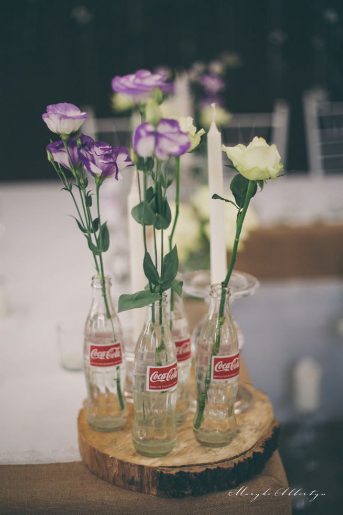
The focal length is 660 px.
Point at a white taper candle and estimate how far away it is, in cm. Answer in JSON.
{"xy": [217, 204], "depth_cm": 83.4}
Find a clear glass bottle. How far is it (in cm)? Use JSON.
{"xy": [217, 374], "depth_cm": 80.4}
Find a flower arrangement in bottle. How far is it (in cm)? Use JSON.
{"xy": [97, 238], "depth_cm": 80.2}
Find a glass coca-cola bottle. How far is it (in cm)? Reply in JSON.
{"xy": [155, 385], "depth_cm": 78.0}
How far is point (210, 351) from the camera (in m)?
0.821
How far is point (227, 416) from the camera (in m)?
0.835
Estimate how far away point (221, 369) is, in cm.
80.5
